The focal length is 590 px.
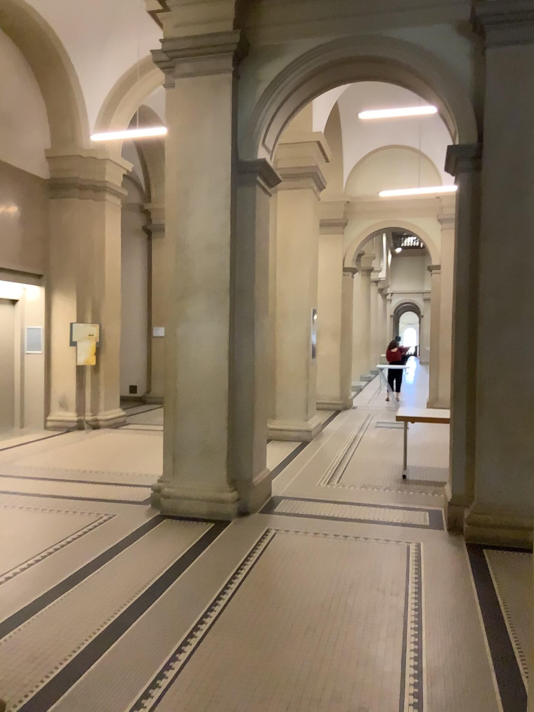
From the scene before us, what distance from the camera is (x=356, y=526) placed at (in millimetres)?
4918

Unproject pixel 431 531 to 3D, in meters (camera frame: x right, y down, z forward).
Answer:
(1.34, 1.49, 4.83)

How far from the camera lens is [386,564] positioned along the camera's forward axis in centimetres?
418

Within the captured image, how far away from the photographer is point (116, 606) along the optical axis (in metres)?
3.51

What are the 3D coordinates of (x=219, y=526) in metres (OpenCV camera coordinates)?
(-0.38, 1.47, 4.93)

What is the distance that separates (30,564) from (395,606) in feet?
8.01

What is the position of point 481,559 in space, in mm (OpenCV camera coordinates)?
(1549, 1516, 4273)

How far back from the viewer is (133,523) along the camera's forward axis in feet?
16.2

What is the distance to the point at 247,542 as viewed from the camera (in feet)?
15.0

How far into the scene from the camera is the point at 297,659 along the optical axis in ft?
9.71

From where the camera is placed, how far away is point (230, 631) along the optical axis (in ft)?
10.6

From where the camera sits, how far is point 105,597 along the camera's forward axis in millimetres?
3615

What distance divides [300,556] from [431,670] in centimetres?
154

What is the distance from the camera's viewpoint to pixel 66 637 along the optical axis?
3.15 metres
